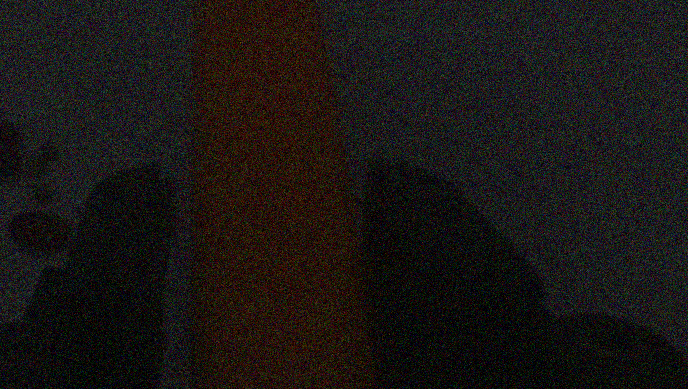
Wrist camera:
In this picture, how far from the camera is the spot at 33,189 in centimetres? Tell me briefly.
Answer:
Close to 17.1 cm.
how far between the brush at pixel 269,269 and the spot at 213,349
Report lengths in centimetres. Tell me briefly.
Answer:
roughly 1.0 cm
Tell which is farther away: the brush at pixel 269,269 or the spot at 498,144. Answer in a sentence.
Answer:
The spot at 498,144 sits farther back.
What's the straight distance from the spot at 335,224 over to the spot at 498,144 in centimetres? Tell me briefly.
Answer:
About 12.4 cm.
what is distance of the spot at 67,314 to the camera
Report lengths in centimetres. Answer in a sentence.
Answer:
I'd say 6.9 cm.
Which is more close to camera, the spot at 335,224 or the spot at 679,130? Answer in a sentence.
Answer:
That would be the spot at 335,224.
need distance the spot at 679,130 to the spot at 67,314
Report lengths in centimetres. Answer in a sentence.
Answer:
I'd say 18.0 cm.
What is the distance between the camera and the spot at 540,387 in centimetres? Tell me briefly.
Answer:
Around 7.0 cm.
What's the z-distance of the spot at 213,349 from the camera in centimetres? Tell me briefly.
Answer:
Somewhere near 7.7 cm.
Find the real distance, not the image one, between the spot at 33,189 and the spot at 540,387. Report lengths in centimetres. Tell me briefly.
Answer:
Looks like 13.7 cm.
